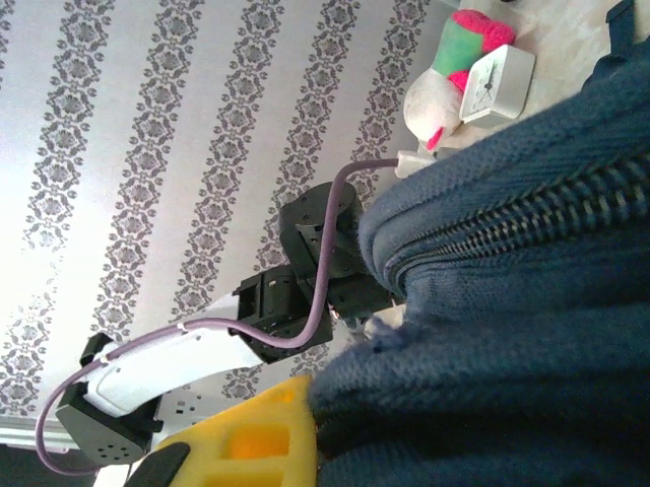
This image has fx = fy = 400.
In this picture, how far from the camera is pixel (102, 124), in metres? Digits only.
0.686
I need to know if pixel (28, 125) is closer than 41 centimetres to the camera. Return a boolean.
False
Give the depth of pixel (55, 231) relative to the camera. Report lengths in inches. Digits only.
27.6
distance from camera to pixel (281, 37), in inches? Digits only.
28.8
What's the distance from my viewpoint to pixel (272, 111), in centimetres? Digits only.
75.1
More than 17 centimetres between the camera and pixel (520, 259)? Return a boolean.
False
